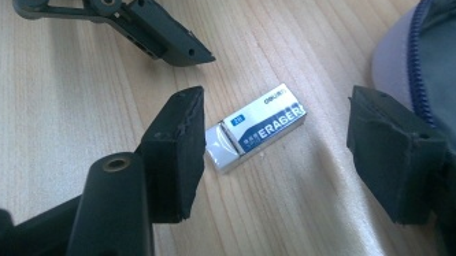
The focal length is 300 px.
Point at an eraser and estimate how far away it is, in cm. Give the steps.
Location: (259, 123)
Edge pixels: (209, 155), (296, 99)
Size in pixels = √((296 − 209)² + (155 − 99)²) = 103 px
Real size ≈ 4.2 cm
Distance from the camera = focal length × real size ÷ size in pixels = 300 × 4.2 ÷ 103 = 12.2 cm
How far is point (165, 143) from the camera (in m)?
0.066
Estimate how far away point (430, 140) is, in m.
0.065
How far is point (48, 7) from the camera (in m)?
0.100
